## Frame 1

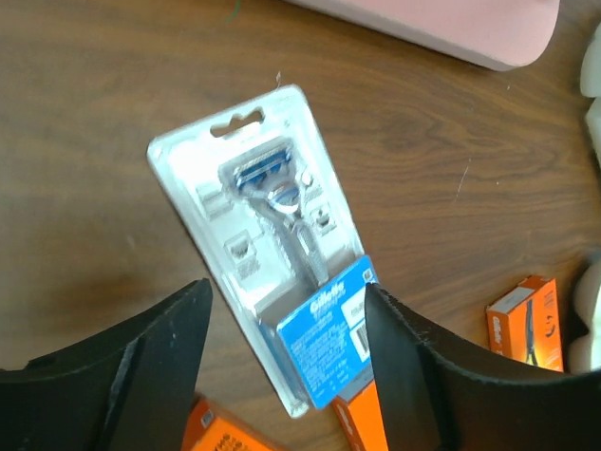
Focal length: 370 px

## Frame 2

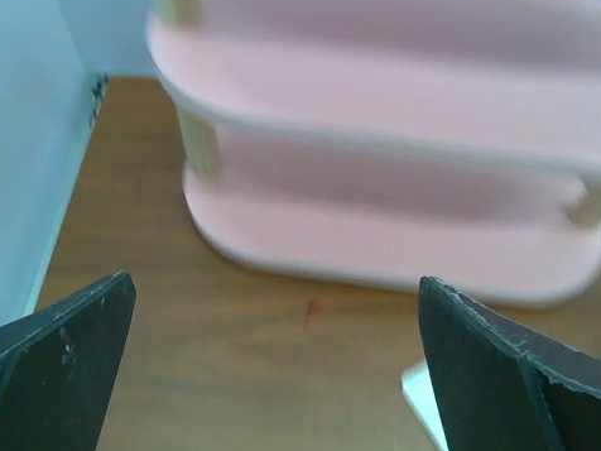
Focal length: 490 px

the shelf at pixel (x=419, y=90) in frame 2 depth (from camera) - 306 mm
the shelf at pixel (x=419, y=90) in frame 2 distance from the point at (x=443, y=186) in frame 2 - 184 mm
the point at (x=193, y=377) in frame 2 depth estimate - 392 mm
